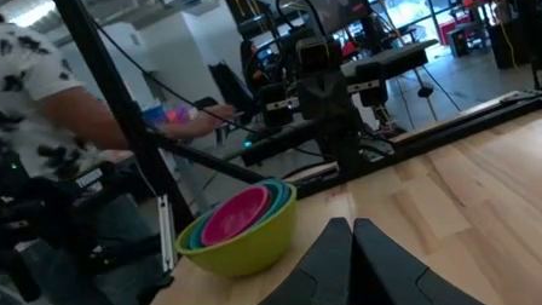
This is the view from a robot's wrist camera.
Does this frame include the magenta-red bowl? Yes.
Point to the large yellow-green bowl. [247, 249]
From where this photo was taken, how far away is pixel [177, 57]? Tell me briefly. In this image, the depth of pixel [177, 57] is roughly 5162 mm.
